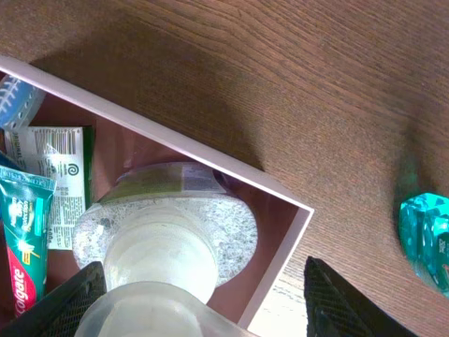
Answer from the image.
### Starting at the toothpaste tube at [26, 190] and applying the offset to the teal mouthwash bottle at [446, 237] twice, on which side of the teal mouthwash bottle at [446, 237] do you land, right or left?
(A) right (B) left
A

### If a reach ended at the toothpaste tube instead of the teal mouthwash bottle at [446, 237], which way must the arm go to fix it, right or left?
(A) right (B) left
A

